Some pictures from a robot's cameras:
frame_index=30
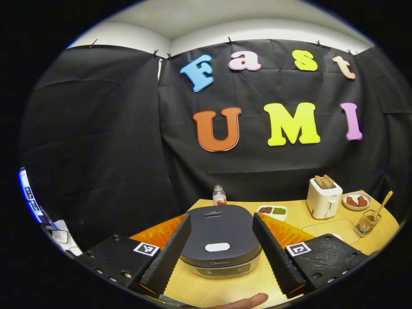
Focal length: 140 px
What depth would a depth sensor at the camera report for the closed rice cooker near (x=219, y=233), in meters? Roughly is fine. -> 0.26
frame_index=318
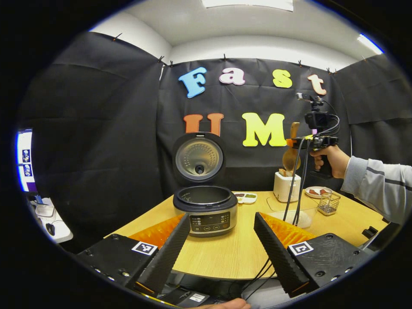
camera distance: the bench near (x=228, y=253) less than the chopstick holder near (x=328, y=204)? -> yes
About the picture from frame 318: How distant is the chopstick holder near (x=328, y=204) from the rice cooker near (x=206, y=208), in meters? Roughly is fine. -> 0.53
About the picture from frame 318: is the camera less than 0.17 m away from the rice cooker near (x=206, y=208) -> no
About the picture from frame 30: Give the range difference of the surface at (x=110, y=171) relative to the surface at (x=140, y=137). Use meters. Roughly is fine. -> -0.15
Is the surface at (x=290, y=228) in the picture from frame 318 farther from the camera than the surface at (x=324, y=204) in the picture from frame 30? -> no
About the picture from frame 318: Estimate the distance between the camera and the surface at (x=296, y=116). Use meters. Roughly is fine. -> 0.84
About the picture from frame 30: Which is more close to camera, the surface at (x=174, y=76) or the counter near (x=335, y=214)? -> counter near (x=335, y=214)
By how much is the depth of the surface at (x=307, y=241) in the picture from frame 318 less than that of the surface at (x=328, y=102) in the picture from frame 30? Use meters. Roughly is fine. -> 0.45
